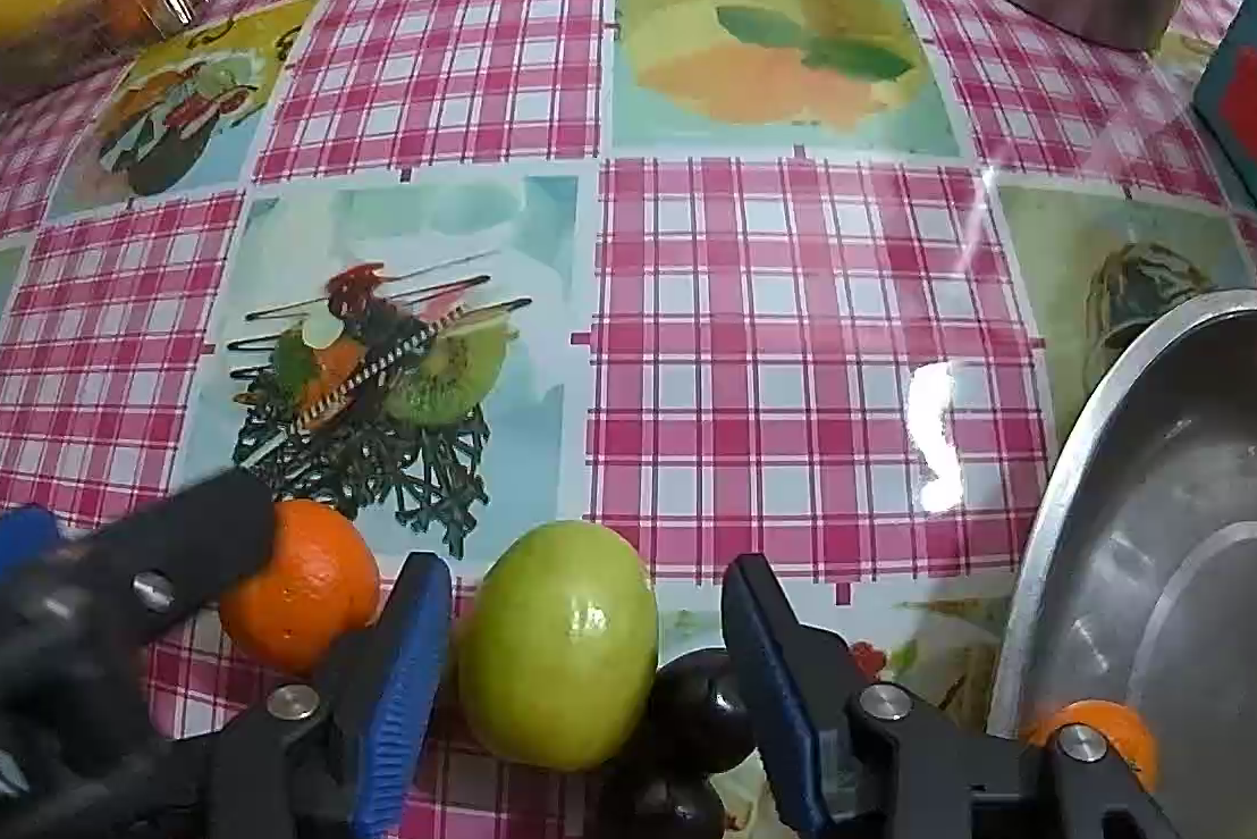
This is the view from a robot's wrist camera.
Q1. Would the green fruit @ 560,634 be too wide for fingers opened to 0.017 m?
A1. yes

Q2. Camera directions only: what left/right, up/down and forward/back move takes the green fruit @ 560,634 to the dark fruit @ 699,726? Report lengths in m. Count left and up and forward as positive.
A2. [-0.027, -0.022, 0.005]

